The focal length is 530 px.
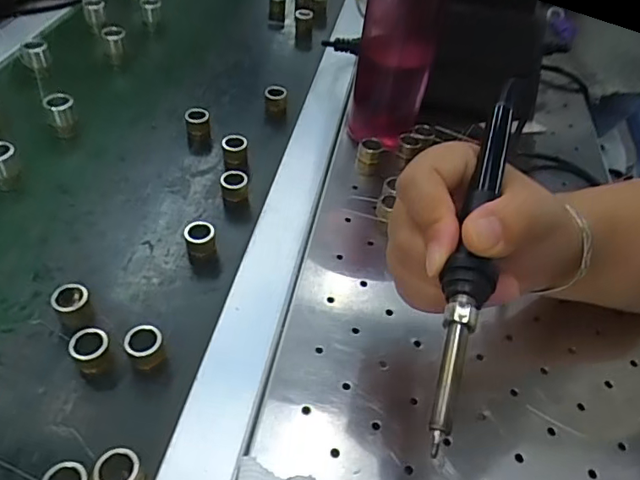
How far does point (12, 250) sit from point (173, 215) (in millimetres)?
111

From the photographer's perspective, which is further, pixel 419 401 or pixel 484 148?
pixel 419 401

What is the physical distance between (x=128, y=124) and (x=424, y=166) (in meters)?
0.365

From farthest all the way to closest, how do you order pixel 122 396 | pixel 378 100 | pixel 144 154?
1. pixel 378 100
2. pixel 144 154
3. pixel 122 396

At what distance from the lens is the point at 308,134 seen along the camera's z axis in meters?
0.493

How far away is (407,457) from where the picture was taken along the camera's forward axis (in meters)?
0.282

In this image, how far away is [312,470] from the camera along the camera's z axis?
0.273 meters

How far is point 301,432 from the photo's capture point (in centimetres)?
28.6

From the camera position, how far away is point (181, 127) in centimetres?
48.3

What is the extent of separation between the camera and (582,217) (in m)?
0.295

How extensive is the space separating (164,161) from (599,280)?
33.7 centimetres

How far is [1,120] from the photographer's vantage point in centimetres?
45.2

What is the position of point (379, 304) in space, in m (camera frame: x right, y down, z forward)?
(0.039, 0.043, 0.350)

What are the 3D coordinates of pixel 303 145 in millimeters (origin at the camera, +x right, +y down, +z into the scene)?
(-15, -86, 479)

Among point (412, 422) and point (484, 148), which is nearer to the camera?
point (484, 148)

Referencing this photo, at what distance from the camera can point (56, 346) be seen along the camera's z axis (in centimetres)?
31.3

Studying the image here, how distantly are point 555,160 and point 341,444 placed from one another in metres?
0.367

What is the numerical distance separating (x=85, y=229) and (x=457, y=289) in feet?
0.941

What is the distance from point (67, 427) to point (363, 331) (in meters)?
0.176

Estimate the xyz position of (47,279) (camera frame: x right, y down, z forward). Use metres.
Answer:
(-0.179, 0.026, 0.346)

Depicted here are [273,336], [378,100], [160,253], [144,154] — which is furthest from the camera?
[378,100]

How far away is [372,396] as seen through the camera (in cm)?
30.4
